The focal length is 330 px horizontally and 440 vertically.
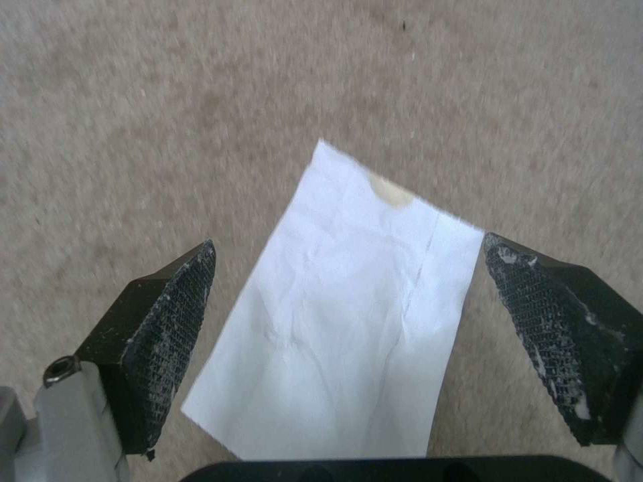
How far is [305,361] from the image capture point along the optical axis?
0.567ft

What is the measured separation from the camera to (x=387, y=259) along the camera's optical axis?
0.630ft

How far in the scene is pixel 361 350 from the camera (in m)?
0.175

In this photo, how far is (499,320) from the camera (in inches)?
7.08

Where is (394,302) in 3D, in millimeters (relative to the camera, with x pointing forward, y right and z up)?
(184, 41, -25)

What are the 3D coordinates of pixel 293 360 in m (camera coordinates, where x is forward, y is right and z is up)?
(0.173, -0.015, -0.047)

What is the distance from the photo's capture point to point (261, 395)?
0.556ft

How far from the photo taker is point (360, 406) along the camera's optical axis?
0.167 m

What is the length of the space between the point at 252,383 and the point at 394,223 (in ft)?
0.352

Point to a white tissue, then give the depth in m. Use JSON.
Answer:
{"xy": [342, 322], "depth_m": 0.179}

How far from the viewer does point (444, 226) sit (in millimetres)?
197

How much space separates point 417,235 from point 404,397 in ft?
0.235

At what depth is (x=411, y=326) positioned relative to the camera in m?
0.180

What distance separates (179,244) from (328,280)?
9.0cm
